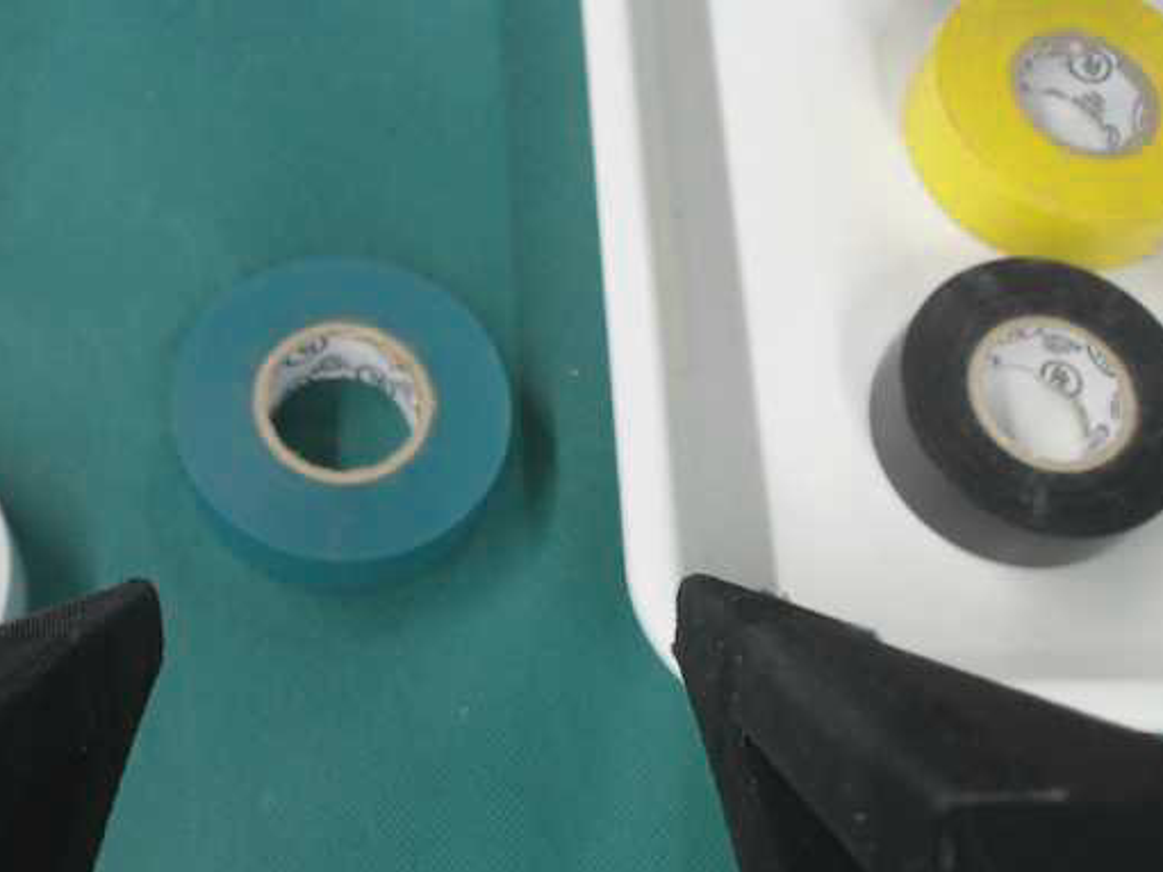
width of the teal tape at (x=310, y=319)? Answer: 6.9 cm.
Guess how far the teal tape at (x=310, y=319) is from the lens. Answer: 31.2 cm.
